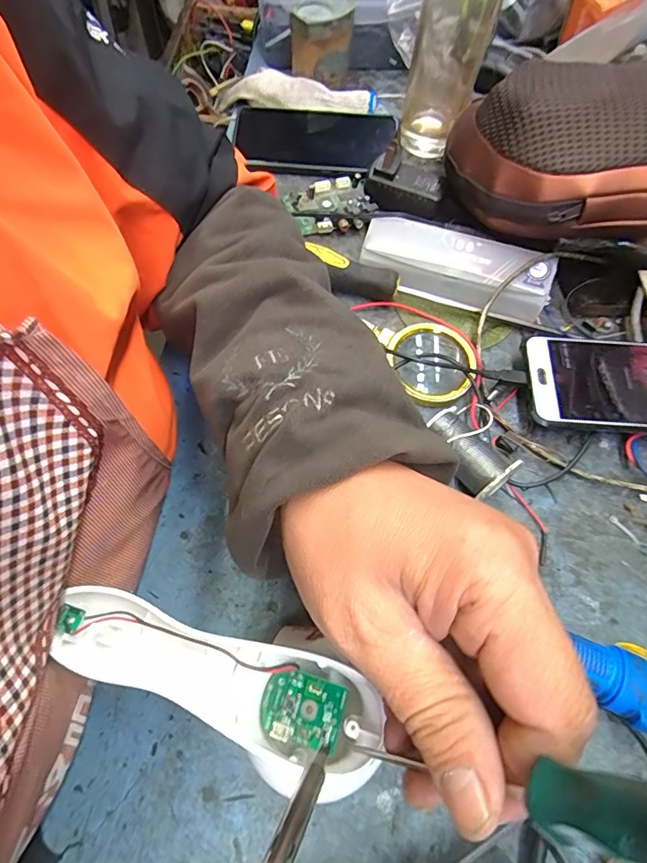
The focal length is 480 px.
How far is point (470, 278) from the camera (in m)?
0.373
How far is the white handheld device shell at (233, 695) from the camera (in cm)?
22.4
